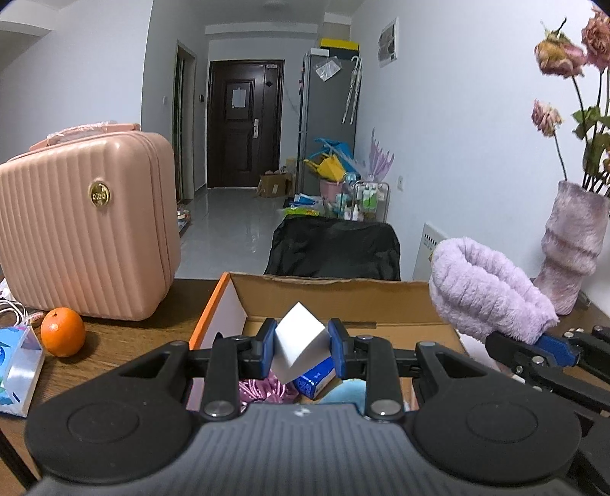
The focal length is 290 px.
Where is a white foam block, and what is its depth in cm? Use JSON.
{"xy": [299, 352], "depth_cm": 12.2}
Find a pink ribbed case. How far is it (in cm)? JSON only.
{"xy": [84, 225], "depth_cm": 25.1}
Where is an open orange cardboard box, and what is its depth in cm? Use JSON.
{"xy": [327, 295], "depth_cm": 34.7}
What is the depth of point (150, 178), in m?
0.286
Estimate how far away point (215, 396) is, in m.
0.065
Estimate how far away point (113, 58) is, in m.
1.680
